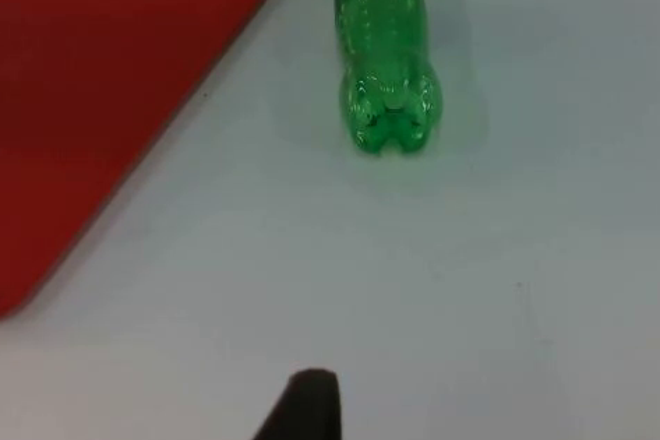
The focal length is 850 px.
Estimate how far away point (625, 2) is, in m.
0.598
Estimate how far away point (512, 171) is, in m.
0.500
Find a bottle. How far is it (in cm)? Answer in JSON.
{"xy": [392, 101], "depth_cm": 47.8}
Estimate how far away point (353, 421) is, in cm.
40.3
